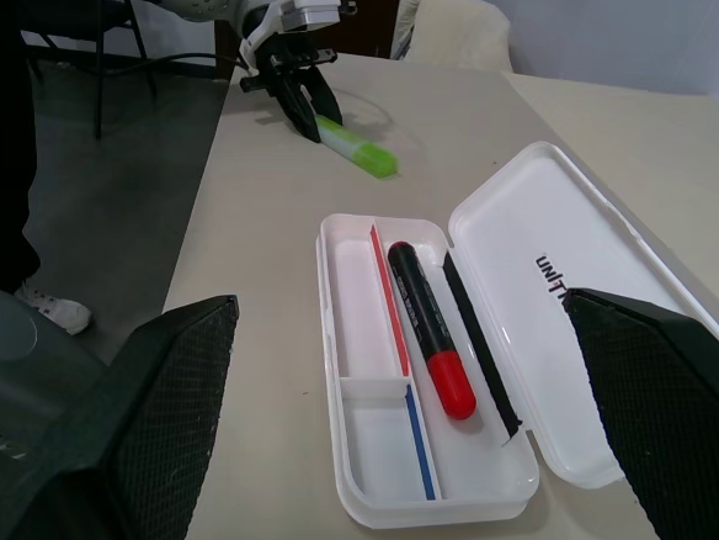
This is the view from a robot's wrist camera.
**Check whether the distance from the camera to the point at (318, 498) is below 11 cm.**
nope

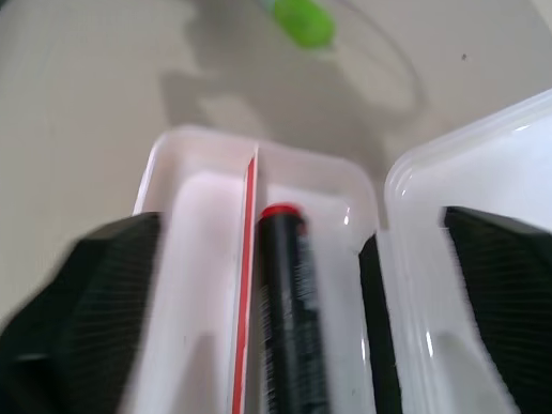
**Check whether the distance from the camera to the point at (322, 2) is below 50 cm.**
yep

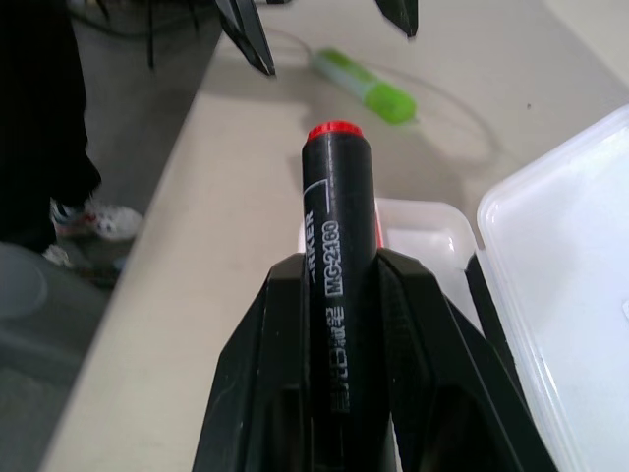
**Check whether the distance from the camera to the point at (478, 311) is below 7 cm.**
nope

